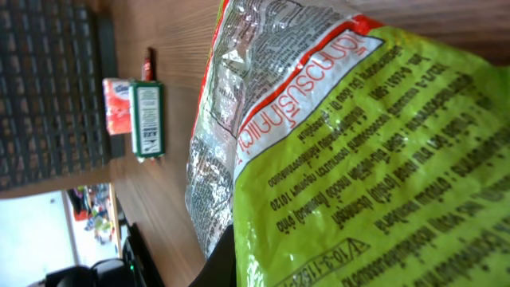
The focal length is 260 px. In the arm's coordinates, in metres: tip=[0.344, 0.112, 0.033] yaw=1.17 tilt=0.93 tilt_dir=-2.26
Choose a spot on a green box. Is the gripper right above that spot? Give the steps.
Green box: pixel (146, 91)
Where the gripper would land: (330, 205)
Error right in the image ≈ -0.246 m
Error up in the image ≈ 0.051 m
Image right, in the arm's axes = (cos(yaw), sin(yaw)) = (cos(1.17), sin(1.17)) = (0.390, 0.921)
Image up, in the arm's axes = (-sin(yaw), cos(yaw)) = (-0.921, 0.390)
Move = error right × image right + error up × image up = -0.246 × (0.390, 0.921) + 0.051 × (-0.921, 0.390) = (-0.143, -0.207) m
New position = tip + move = (0.344, 0.112) + (-0.143, -0.207) = (0.201, -0.095) m
Distance to move = √((-0.143)² + (-0.207)²) = 0.252 m
Lined up (within 0.02 m)? 0.252 ≥ 0.02, so no
